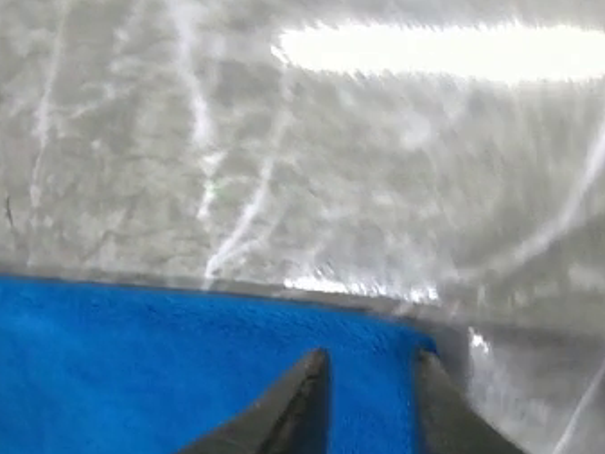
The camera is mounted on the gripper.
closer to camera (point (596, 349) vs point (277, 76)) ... Point (596, 349)
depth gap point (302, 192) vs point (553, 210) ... 3.8 cm
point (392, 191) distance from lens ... 16.9 cm
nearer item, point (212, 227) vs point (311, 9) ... Point (311, 9)
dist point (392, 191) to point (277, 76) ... 4.2 cm
